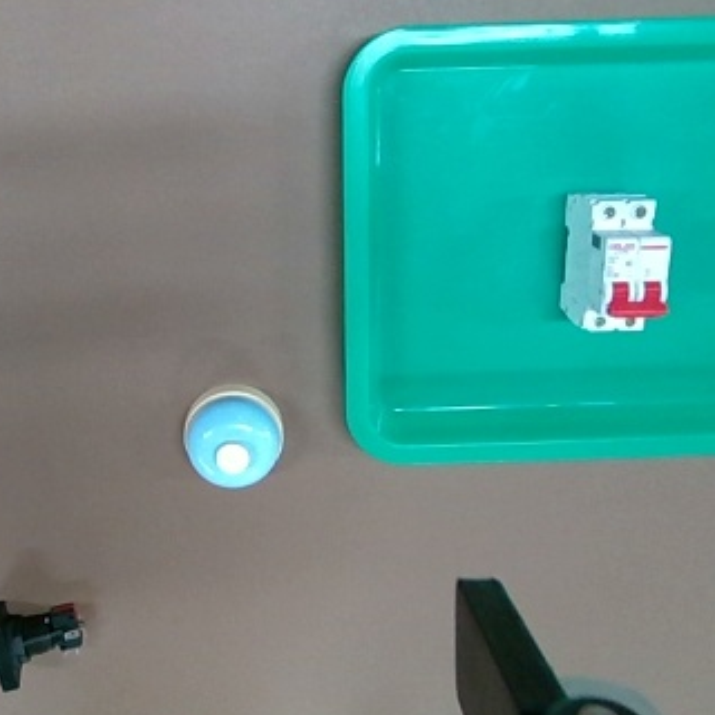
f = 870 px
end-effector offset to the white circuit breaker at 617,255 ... right 8.2 inches, up 1.5 inches and forward 12.2 inches
